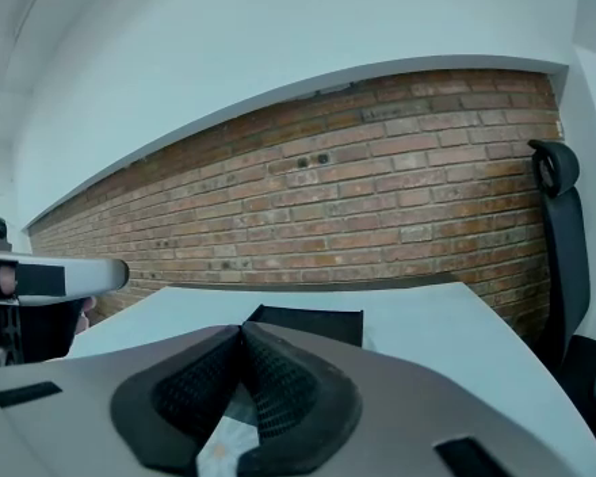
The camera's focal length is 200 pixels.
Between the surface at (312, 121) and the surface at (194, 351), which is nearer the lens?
surface at (194, 351)
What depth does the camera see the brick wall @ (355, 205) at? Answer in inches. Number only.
27.1
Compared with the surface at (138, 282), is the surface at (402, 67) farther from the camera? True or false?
False.
